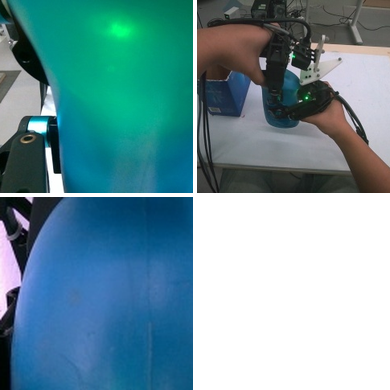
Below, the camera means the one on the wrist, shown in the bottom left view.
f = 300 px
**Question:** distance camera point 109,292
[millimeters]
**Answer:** 65 millimeters

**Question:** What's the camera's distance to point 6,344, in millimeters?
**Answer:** 83 millimeters

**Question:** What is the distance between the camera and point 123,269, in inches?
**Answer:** 2.6 inches

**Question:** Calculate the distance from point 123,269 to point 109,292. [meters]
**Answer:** 0.006 meters

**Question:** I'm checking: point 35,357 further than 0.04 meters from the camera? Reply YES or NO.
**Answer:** YES

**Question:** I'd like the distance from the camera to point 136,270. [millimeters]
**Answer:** 65 millimeters

